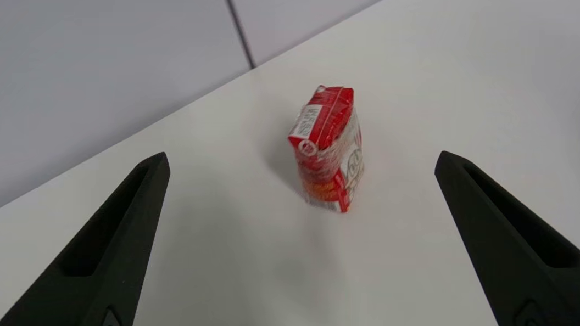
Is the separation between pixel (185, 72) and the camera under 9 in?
no
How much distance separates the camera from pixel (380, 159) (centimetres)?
around 30 cm
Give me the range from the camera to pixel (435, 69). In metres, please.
around 0.34 m
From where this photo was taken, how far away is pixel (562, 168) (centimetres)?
around 26 cm
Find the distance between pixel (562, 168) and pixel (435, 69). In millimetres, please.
around 136 mm
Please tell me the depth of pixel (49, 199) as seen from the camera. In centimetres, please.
around 34 cm
